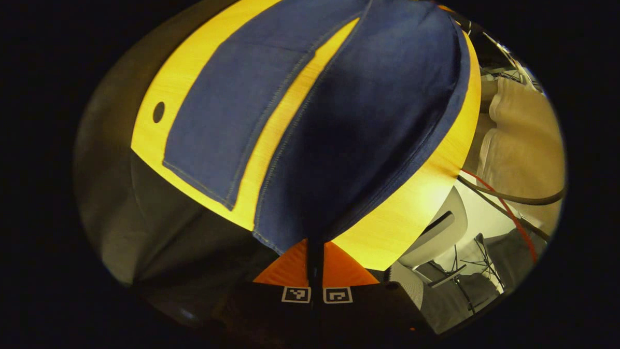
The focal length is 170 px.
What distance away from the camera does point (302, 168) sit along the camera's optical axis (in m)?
0.174

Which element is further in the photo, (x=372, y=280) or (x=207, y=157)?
(x=207, y=157)

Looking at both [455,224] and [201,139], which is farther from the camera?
[455,224]

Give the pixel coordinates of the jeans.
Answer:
(360, 142)

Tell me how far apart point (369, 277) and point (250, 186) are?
0.172 m

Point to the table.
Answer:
(417,210)

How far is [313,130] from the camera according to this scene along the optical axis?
162mm

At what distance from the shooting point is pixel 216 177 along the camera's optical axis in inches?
7.58

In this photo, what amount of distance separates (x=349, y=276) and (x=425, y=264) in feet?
3.432

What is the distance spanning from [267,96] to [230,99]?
45mm

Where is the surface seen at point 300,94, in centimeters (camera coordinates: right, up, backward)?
(-1.0, 9.3, -15.2)

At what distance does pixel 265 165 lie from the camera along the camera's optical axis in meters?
0.185

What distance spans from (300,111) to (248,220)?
17.7cm

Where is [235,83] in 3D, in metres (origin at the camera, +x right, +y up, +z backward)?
(-0.086, 0.118, -0.148)

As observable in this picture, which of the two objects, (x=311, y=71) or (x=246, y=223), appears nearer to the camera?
(x=311, y=71)

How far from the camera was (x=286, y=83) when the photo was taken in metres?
0.148

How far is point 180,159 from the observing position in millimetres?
190

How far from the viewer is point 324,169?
16.9 cm

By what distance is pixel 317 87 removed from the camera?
0.146 m
